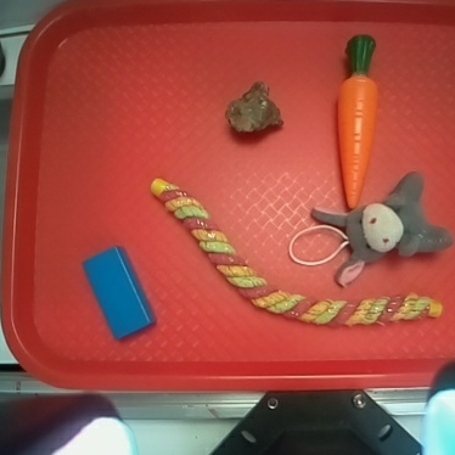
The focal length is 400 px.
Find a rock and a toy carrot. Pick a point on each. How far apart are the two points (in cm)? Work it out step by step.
Rock: pixel (253, 108), depth: about 27.7 cm
Toy carrot: pixel (358, 114), depth: about 27.9 cm
Gap in the image plane: about 7.3 cm
Depth gap = 27.9 - 27.7 = 0.2 cm
Straight-line distance = sqrt(gap in the image plane^2 + depth gap^2) = sqrt(7.3^2 + 0.2^2) = 7.3 cm
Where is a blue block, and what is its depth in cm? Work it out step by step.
Position in the image: (118, 292)
Edges: (101, 253), (136, 332)
Apparent size = sqrt((136 - 101)^2 + (332 - 253)^2) = 86 px
Actual size: about 6.2 cm
Distance from the camera = focal length * actual size / apparent size = 400 * 6.2 / 86 = 28.8 cm
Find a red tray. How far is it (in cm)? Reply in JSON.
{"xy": [279, 346], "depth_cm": 28.8}
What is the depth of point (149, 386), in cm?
27.7
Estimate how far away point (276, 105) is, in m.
0.30
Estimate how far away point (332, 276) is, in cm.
29.3
